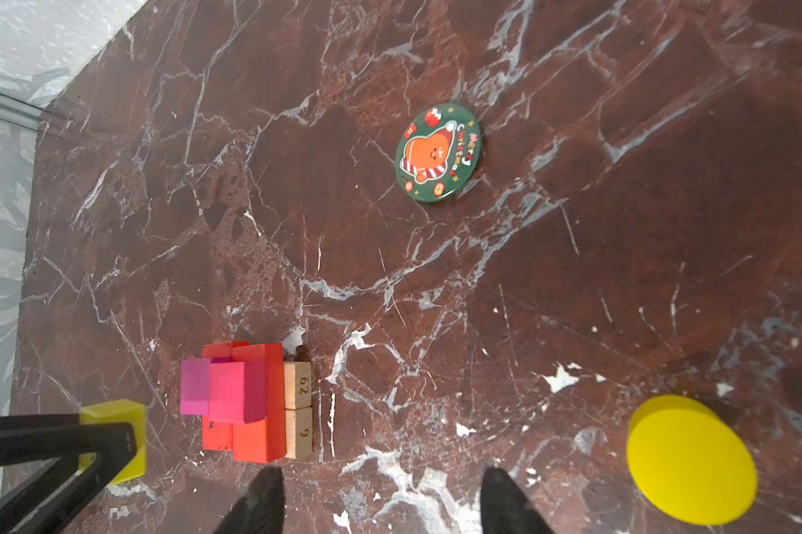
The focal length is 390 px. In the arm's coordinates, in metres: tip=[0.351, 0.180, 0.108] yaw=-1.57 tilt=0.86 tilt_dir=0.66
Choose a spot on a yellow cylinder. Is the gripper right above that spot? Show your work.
Yellow cylinder: at (691, 460)
Spot straight below the gripper: (498, 419)
Gap right in the image ≈ 0.066 m
Gap up in the image ≈ 0.000 m
Image right, in the arm's axes = (cos(yaw), sin(yaw)) = (cos(-1.57), sin(-1.57)) = (0.001, -1.000)
Image up, in the arm's axes = (-sin(yaw), cos(yaw)) = (1.000, 0.001)
Move = gap right · image right + gap up · image up = 0.066 · (0.001, -1.000) + 0.000 · (1.000, 0.001) = (0.000, -0.066) m
Goal = tip + move = (0.351, 0.180) + (0.000, -0.066) = (0.351, 0.114) m
Length of the move = √(0.000² + (-0.066)²) = 0.066 m
Lined up (within 0.02 m)? 0.066 ≥ 0.02, so no
